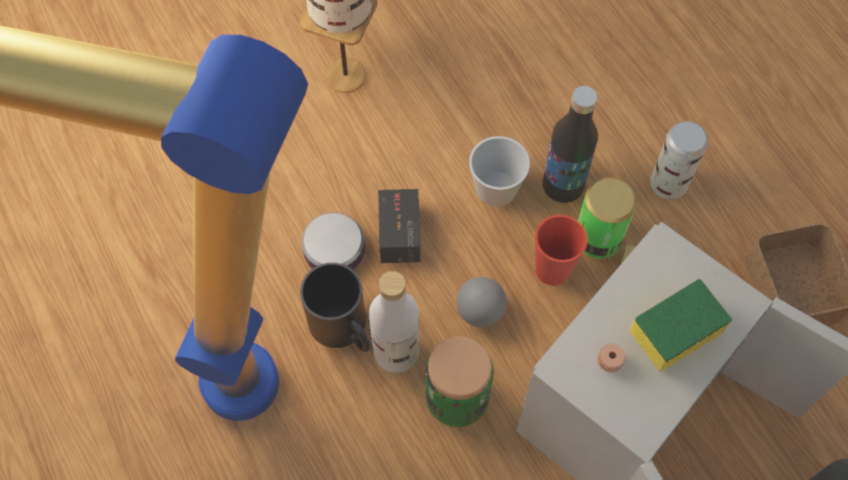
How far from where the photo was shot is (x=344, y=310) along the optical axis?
4.942 ft

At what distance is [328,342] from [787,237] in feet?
2.075

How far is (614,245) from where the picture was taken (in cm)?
150.6

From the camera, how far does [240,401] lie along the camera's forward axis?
4.661 ft

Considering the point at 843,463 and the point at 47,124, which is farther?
the point at 47,124

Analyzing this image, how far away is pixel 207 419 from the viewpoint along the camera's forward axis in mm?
1447

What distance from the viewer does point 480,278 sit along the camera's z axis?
1.470 meters

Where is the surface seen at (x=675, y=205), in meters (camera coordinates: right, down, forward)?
(0.353, -0.048, 1.578)

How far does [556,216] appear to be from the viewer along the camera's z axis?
1.457m

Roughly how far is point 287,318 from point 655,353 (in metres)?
0.524

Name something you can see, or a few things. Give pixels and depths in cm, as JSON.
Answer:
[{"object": "box", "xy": [399, 226], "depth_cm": 150.7}, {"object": "can", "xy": [678, 160], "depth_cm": 147.9}]

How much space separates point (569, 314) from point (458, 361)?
228mm

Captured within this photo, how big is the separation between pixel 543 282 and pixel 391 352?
0.252 metres

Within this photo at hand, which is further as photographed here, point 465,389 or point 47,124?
point 47,124

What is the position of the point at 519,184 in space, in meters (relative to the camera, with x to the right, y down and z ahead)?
(0.129, -0.075, 1.515)

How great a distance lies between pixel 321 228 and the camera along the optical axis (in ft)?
4.998

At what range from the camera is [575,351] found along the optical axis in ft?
4.060

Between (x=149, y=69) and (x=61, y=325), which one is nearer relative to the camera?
(x=149, y=69)
